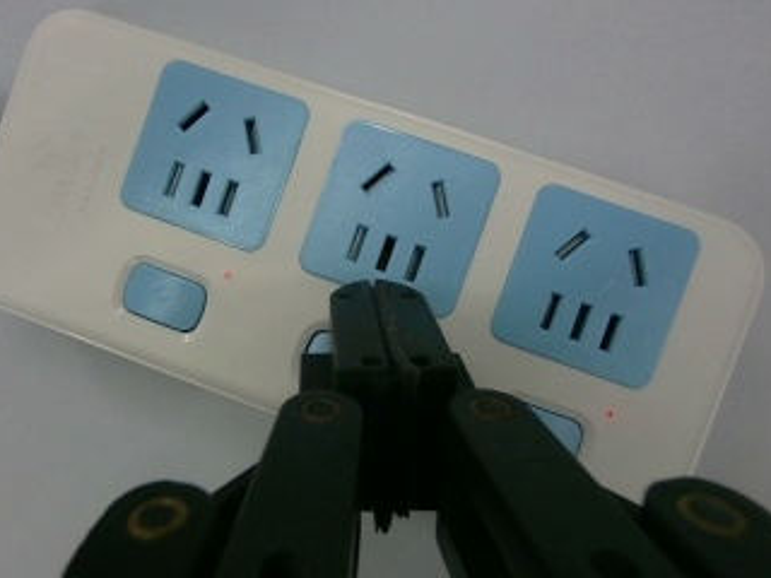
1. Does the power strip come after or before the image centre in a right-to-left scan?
after
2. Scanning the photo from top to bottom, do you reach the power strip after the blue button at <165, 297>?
no
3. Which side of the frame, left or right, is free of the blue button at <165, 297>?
right
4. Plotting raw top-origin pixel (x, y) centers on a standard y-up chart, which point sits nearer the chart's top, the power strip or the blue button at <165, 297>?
the blue button
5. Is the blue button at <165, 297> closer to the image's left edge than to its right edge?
yes
